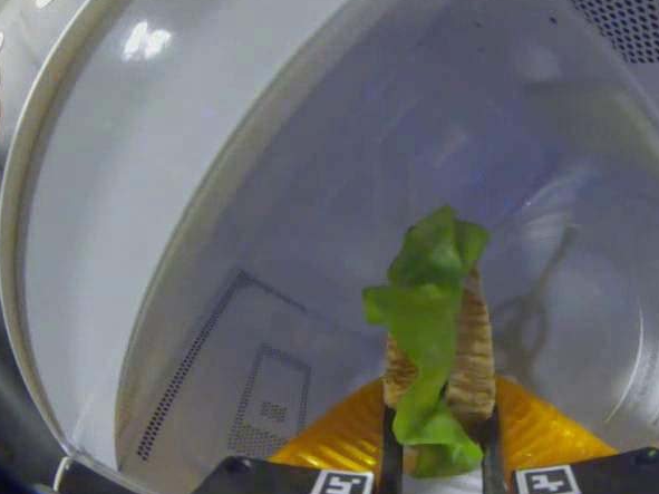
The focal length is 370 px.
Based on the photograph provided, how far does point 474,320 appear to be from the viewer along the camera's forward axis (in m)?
0.112

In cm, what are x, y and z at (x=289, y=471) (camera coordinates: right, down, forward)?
(-1.5, 6.0, 7.1)

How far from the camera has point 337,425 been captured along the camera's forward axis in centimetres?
9.7

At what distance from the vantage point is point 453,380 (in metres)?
0.096

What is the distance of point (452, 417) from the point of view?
0.089 metres

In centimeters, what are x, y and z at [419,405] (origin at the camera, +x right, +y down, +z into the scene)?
(2.2, 5.1, 9.0)

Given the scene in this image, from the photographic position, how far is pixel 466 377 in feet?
0.316

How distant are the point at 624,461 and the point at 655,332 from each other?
115 mm

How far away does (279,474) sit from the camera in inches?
2.72

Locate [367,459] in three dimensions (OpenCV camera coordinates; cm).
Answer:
(0.5, 6.4, 8.0)

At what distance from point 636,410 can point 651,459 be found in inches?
3.83

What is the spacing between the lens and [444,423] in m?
0.086

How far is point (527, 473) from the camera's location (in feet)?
0.190

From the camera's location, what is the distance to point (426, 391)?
9.2 centimetres
